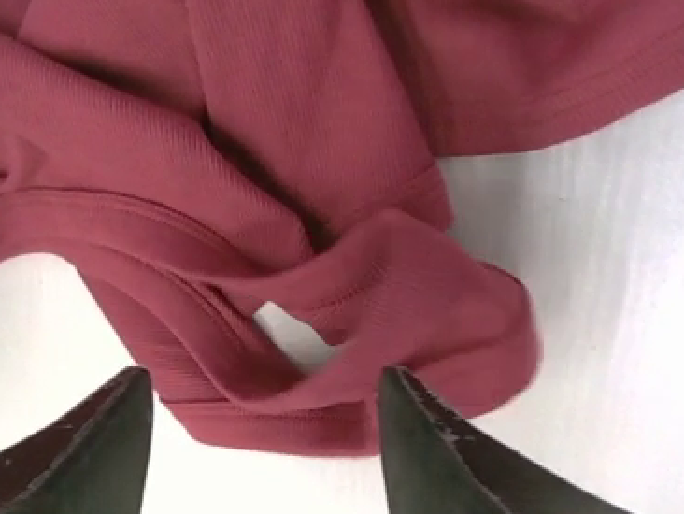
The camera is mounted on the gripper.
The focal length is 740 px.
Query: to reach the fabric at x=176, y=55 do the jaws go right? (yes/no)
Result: No.
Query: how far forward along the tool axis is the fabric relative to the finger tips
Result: 11.3 cm or so.
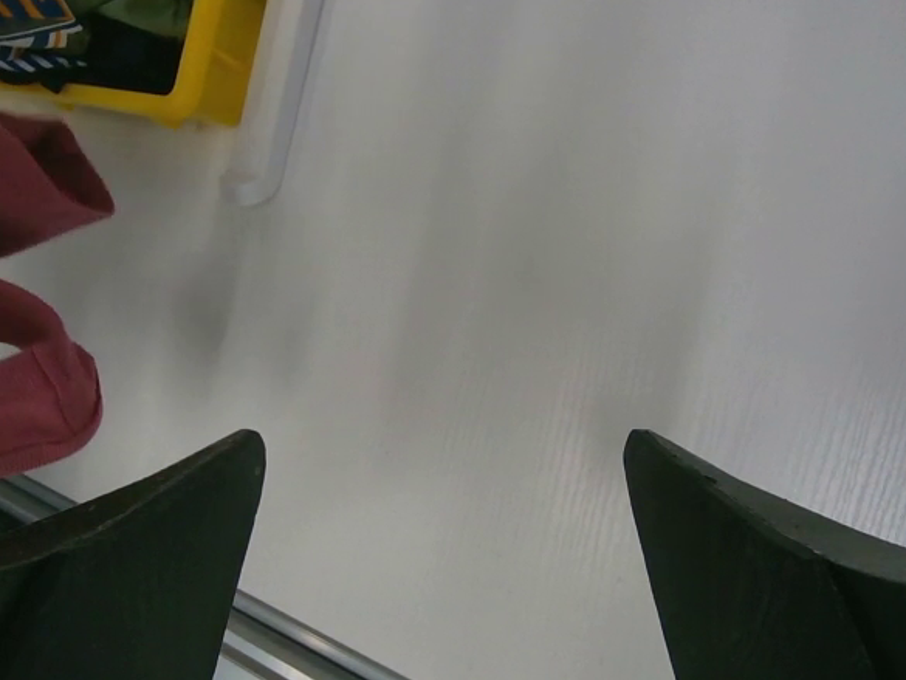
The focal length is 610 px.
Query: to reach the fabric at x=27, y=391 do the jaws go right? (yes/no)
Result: No.
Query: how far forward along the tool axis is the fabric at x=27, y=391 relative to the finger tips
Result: 7.4 cm or so.
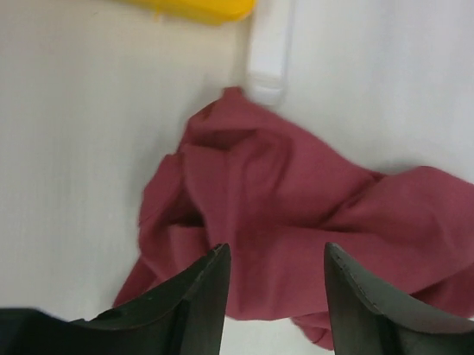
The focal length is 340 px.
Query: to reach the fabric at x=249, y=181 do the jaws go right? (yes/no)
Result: No.
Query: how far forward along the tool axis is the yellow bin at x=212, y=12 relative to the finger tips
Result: 15.0 cm or so.
